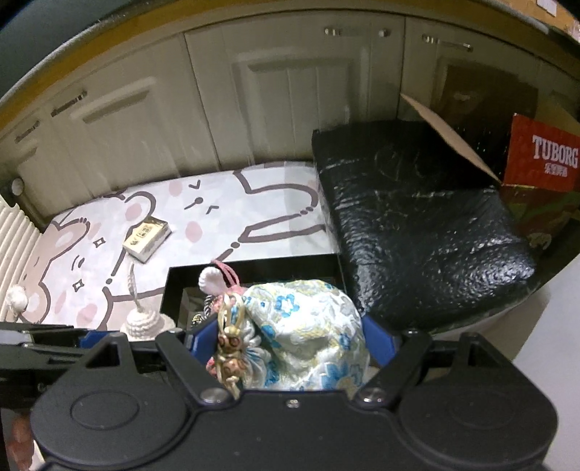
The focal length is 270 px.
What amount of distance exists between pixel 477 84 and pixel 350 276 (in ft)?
1.511

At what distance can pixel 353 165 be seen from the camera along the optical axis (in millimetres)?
354

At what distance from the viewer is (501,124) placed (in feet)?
1.291

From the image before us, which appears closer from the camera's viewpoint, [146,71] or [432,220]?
[432,220]

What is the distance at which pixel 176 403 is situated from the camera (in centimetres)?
4.6

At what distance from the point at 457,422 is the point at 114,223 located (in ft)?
1.897

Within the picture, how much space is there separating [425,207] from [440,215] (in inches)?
0.84

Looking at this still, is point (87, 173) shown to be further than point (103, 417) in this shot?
Yes

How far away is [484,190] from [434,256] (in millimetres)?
148

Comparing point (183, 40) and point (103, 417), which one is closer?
point (103, 417)

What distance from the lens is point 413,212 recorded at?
286mm

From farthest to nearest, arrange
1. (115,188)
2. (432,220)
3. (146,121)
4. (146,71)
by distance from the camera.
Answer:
1. (115,188)
2. (146,121)
3. (146,71)
4. (432,220)

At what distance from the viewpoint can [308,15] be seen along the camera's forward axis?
0.292 metres

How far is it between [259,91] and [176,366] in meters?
0.441

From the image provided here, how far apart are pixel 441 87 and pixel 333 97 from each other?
0.214 meters

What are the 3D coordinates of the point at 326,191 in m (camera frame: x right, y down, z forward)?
(0.040, -0.065, 0.346)

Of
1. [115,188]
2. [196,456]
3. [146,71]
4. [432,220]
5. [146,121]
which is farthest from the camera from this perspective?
[115,188]

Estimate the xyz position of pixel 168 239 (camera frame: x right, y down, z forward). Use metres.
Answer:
(-0.212, -0.002, 0.403)

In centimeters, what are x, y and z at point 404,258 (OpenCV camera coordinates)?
(11.0, 1.8, 25.3)

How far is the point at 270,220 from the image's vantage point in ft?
1.353

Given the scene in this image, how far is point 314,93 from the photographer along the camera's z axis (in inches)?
15.91

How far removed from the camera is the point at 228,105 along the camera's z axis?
41.0 cm

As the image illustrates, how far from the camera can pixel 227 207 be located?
44.2 centimetres
